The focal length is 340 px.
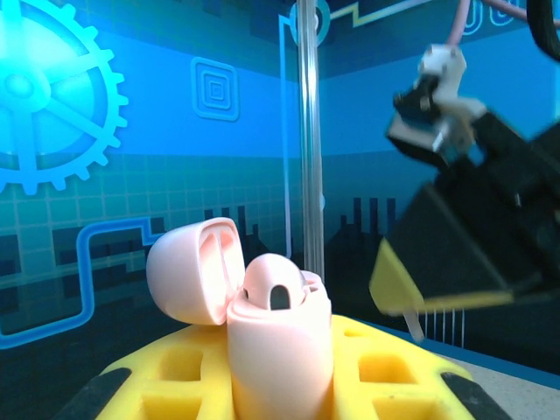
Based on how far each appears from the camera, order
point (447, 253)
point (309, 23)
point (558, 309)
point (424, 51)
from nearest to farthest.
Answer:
point (447, 253) < point (558, 309) < point (424, 51) < point (309, 23)

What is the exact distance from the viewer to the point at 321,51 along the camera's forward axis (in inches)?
33.30

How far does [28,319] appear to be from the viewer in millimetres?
464

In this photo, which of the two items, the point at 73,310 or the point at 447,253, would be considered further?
the point at 73,310

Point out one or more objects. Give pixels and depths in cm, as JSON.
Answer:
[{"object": "pink case", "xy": [278, 346], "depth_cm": 6.2}]

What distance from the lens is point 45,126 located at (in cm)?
47.5

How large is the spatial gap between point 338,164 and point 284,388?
0.815m

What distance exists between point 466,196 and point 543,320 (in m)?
0.614

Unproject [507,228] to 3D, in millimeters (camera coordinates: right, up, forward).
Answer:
(96, -8, 141)

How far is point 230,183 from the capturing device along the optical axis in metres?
0.723

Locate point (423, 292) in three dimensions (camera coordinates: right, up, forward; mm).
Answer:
(66, -38, 156)

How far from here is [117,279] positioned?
21.80 inches

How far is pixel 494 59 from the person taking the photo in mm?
609

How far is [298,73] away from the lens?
867mm

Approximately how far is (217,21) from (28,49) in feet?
1.152

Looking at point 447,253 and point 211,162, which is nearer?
point 447,253

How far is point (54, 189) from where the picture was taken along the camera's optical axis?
0.486m

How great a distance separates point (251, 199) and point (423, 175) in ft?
1.226
